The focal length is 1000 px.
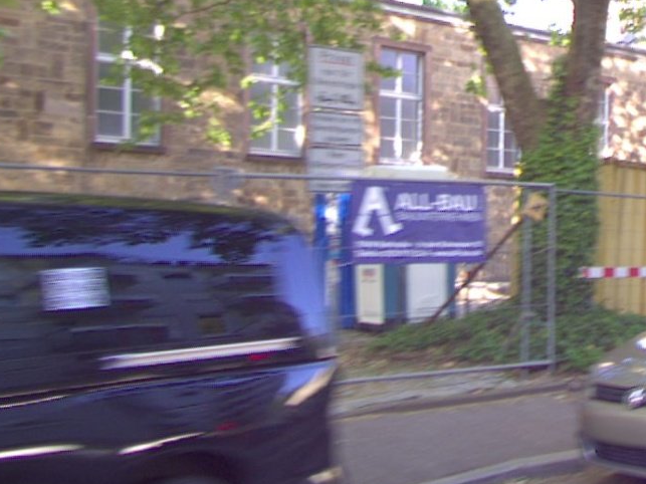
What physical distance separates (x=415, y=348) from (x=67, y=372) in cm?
760

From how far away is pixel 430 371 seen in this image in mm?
9586

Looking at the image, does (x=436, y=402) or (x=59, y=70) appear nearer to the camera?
(x=436, y=402)

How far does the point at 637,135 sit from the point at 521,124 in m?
21.5

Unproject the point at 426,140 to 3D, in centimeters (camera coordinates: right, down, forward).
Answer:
(288, -271, 2748)

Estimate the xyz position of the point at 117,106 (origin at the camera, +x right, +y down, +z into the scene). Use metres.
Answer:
(-4.43, -2.93, 24.19)

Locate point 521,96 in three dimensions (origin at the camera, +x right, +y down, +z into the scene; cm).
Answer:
(230, -163, 1141)

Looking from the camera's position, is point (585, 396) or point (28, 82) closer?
point (585, 396)

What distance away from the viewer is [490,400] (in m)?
9.39

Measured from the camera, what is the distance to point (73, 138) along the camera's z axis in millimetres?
23408

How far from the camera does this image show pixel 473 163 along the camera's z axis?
92.7 ft

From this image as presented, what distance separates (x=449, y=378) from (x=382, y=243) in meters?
1.62

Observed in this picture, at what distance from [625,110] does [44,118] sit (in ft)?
57.0

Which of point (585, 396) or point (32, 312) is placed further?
point (585, 396)

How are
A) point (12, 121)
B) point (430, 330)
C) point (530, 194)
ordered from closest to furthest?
1. point (530, 194)
2. point (430, 330)
3. point (12, 121)

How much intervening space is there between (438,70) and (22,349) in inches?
966

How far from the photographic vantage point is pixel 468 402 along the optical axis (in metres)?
9.31

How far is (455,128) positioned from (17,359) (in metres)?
24.7

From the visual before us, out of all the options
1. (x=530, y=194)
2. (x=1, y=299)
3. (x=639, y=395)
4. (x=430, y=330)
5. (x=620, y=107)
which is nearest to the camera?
(x=1, y=299)

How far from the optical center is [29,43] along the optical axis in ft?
75.5

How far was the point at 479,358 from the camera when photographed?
10592mm

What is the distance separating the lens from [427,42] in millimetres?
27468

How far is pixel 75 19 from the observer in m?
23.4
